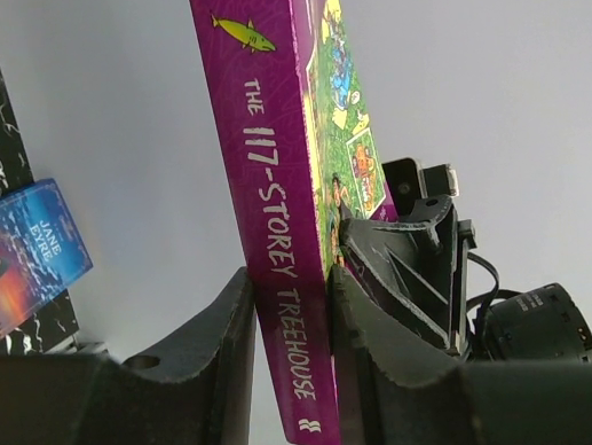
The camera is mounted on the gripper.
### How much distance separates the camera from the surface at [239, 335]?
9.0 cm

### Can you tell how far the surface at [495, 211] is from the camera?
55.4 cm

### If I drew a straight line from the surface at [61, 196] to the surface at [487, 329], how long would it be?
60.8 cm

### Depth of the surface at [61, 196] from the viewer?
65.7 cm

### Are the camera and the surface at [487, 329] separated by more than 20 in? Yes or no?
No

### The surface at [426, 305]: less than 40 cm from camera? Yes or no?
Yes

